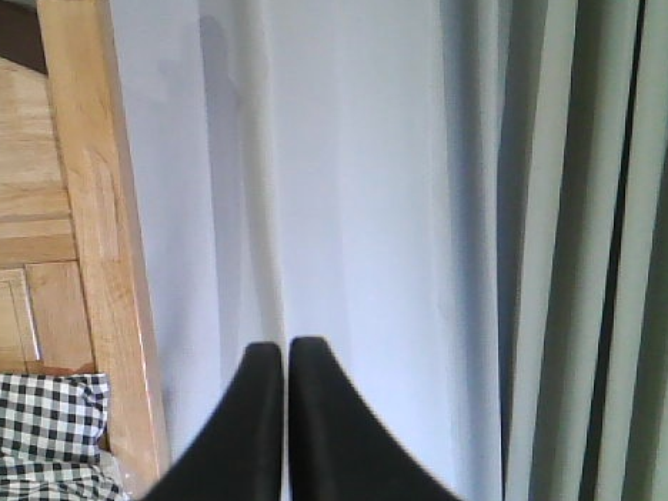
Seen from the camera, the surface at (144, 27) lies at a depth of 33.6 inches.
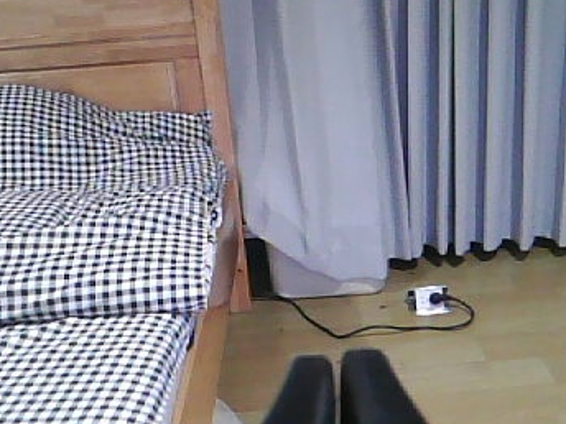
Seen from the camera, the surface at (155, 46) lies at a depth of 84.1 inches.
